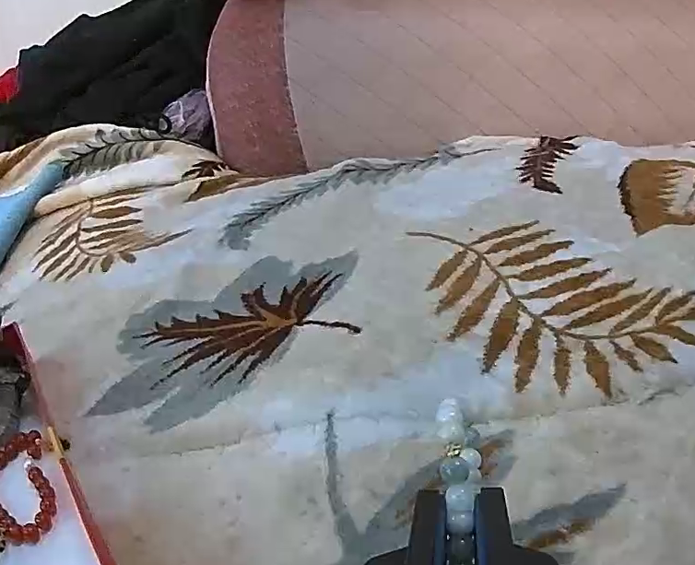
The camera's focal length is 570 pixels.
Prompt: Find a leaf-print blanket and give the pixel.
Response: (x=557, y=314)

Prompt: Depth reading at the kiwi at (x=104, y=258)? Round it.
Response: The camera can't see the kiwi from here.

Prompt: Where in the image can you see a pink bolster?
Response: (x=557, y=64)

